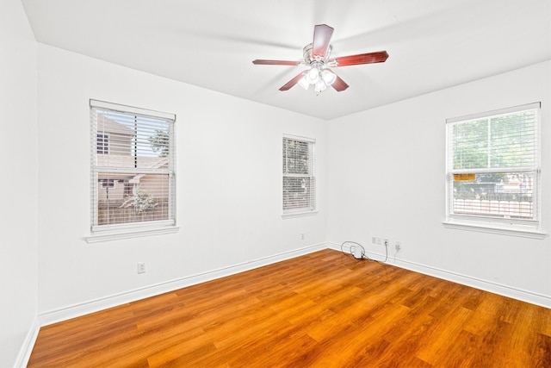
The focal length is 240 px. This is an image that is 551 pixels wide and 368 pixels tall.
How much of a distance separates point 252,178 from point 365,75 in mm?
2033

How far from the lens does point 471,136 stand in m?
3.07

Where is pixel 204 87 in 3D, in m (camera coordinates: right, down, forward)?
(-0.93, -1.27, 3.15)

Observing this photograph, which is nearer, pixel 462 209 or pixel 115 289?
pixel 115 289

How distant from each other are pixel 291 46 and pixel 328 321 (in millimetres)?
2578

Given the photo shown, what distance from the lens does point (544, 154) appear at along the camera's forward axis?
2.51 metres

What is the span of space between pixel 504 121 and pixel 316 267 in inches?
118

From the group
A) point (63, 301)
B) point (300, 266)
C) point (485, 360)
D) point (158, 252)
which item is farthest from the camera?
point (300, 266)

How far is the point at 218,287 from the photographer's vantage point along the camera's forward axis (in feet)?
9.75

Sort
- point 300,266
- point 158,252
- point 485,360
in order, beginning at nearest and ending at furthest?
1. point 485,360
2. point 158,252
3. point 300,266

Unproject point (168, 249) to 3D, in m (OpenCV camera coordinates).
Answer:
(-1.29, 0.79, 2.88)

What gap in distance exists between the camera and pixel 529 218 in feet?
8.65

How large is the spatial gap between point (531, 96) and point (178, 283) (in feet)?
14.9

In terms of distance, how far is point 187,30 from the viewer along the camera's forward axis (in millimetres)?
2004

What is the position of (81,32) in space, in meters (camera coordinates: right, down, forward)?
(-1.63, -1.28, 2.02)

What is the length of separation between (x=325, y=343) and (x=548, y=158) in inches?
116

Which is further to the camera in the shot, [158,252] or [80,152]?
[158,252]

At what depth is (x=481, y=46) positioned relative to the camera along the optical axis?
2.24 meters

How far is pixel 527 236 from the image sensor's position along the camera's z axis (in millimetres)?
2609

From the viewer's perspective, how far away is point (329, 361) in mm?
1750

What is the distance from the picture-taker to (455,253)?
3.15m

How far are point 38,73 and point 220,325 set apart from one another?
9.17ft

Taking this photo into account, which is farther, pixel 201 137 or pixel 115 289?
pixel 201 137
